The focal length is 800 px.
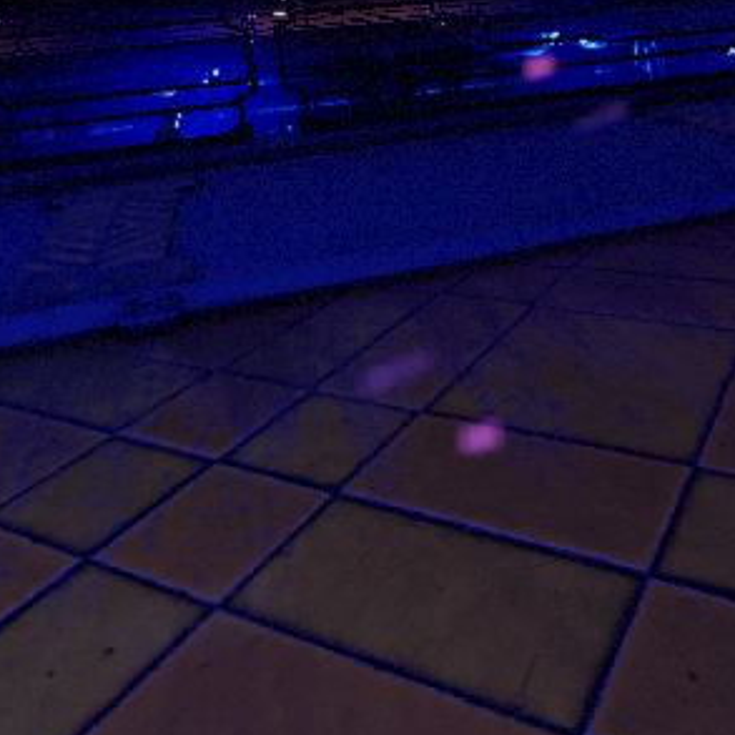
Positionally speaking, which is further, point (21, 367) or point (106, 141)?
point (106, 141)

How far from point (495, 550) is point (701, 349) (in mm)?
1203

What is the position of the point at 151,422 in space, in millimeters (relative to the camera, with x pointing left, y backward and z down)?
(680, -2888, 149)

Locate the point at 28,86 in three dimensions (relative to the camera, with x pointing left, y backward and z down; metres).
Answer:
(6.86, -17.32, -5.92)

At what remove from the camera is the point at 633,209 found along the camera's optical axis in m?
4.09

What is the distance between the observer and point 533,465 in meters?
2.31

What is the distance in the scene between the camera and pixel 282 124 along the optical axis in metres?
20.2

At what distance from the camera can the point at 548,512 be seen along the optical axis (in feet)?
6.94

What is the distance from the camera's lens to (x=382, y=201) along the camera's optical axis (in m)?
5.37

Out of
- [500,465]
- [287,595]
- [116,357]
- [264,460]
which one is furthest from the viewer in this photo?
[116,357]

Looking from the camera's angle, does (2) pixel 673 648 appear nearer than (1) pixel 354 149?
Yes

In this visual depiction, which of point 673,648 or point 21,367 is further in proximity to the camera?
point 21,367

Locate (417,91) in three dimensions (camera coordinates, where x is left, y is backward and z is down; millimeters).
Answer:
(-1256, -19607, -7028)

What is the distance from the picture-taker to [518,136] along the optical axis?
22.2 feet

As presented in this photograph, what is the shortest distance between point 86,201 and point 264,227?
5.79 ft

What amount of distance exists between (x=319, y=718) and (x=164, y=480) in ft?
3.40

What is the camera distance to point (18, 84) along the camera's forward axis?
17.3 meters

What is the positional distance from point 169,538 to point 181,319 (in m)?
1.49

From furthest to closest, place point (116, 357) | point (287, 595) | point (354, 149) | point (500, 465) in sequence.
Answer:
point (354, 149), point (116, 357), point (500, 465), point (287, 595)

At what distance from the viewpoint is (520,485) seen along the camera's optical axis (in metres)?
2.24

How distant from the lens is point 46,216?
606cm

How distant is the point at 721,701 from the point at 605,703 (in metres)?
0.22

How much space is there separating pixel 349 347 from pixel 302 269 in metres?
0.88
